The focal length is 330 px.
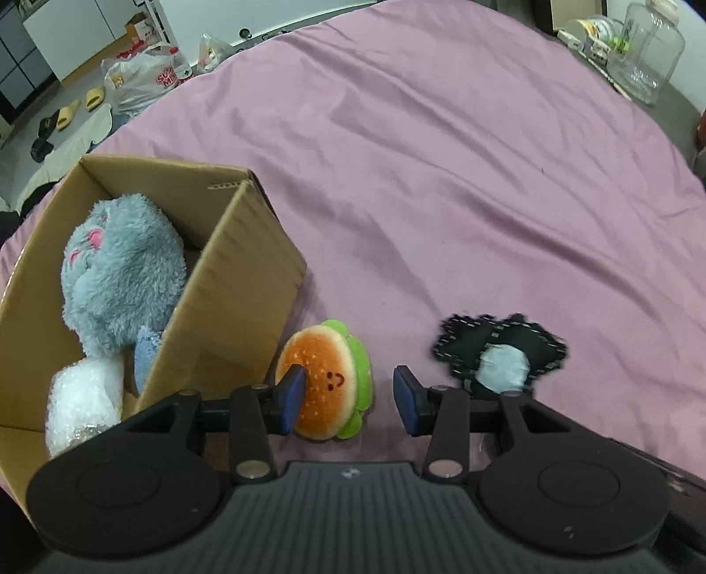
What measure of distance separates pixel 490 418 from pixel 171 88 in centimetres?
145.1

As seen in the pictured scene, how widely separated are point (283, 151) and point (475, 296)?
177mm

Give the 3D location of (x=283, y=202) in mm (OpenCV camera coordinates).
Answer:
(-46, -64, 221)

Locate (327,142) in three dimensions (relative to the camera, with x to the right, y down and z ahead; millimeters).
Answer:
(-17, -118, 236)

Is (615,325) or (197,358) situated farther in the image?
(615,325)

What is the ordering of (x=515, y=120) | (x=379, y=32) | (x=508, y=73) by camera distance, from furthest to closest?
1. (x=379, y=32)
2. (x=508, y=73)
3. (x=515, y=120)

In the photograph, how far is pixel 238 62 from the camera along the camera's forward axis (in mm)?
301

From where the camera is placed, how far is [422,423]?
9.7 cm

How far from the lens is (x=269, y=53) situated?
30.2 centimetres

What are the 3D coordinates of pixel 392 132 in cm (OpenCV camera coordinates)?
(3.4, -12.9, 23.8)

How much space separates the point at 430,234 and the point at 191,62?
1260mm

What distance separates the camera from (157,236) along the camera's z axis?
16.2 cm

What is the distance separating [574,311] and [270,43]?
1.398ft

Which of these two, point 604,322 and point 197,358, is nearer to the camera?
point 197,358

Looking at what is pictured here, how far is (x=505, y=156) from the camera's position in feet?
0.74

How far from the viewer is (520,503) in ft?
0.15

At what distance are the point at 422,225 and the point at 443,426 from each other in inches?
5.97

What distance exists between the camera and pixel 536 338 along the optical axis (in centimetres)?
15.3

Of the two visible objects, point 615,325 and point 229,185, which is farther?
point 615,325

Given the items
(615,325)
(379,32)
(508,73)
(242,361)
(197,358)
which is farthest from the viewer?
(379,32)

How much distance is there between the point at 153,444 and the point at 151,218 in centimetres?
14.4

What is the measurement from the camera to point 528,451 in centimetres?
6.0

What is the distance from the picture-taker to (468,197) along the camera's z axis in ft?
0.69
